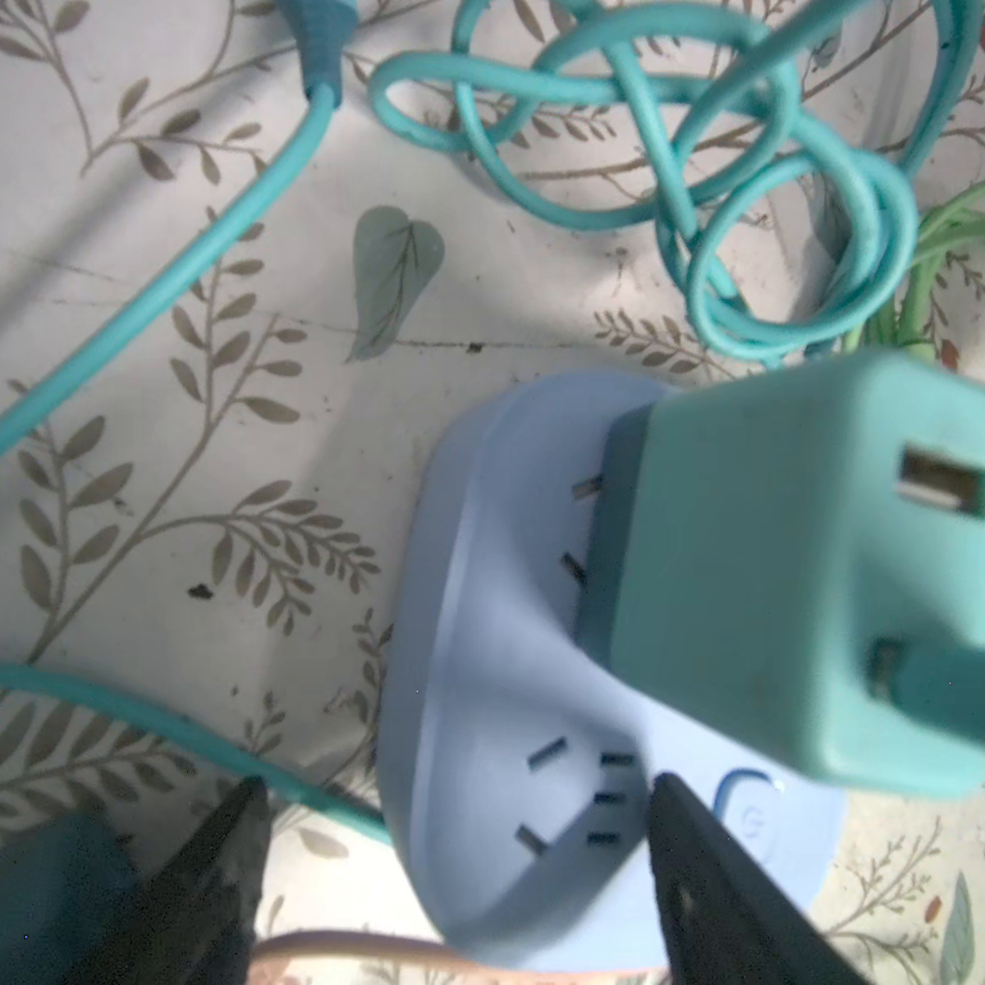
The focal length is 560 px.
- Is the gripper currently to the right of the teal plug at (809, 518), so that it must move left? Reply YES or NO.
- NO
